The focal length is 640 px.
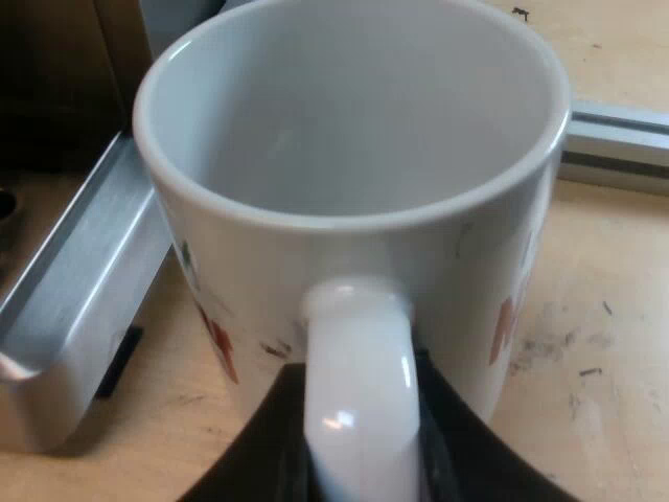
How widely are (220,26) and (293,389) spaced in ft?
0.28

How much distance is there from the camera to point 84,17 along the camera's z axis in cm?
24.2

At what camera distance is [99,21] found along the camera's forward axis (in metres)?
0.24

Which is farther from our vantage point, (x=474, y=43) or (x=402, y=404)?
(x=474, y=43)

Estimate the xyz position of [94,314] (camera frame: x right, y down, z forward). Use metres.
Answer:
(-0.091, 0.019, 0.236)

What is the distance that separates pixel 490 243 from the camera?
0.359ft

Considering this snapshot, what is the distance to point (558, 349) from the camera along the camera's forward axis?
0.927 feet

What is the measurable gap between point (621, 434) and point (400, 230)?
20.4 cm

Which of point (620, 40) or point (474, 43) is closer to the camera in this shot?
point (474, 43)

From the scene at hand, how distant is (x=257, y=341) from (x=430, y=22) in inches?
3.22

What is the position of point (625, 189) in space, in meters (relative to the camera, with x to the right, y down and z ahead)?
(0.151, -0.039, 0.345)

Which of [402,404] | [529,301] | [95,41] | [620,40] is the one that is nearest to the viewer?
[402,404]

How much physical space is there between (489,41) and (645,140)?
22.5cm

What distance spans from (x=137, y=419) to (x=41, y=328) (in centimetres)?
5.8

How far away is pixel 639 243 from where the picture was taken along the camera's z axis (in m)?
0.32

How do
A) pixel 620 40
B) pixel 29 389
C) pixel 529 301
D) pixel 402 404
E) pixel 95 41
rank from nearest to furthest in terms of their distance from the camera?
pixel 402 404, pixel 29 389, pixel 95 41, pixel 529 301, pixel 620 40

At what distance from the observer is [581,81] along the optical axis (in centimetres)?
41.0

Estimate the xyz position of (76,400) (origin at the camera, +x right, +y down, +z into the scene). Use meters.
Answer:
(-0.097, 0.050, 0.234)

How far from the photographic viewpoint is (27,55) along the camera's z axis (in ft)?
0.85

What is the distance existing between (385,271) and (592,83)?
359 millimetres

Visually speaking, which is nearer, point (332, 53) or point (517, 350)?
point (332, 53)

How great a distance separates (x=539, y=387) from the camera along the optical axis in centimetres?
27.0

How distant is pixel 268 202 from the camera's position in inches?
6.64
